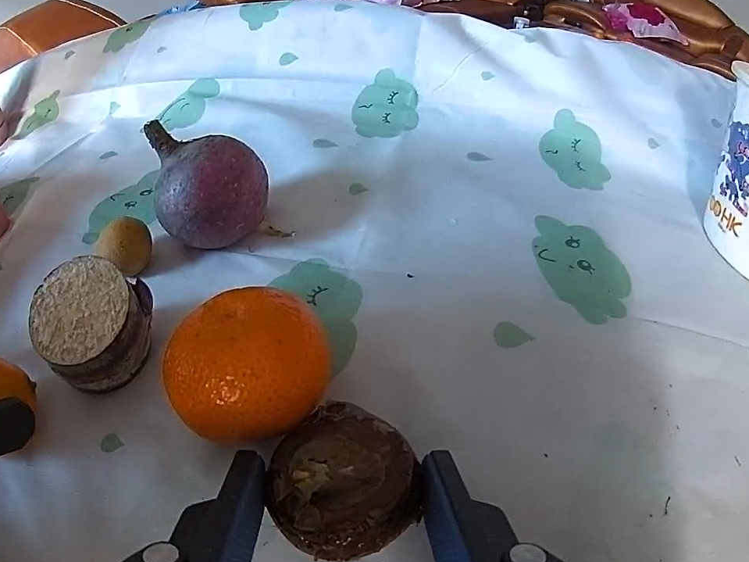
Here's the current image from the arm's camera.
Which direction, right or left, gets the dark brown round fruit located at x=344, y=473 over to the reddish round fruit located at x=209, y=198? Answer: Left
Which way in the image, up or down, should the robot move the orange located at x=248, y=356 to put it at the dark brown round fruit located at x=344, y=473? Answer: Down
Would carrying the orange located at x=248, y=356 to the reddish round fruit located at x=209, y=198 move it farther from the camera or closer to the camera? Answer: Farther
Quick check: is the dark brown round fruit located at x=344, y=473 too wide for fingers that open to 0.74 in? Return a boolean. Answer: True
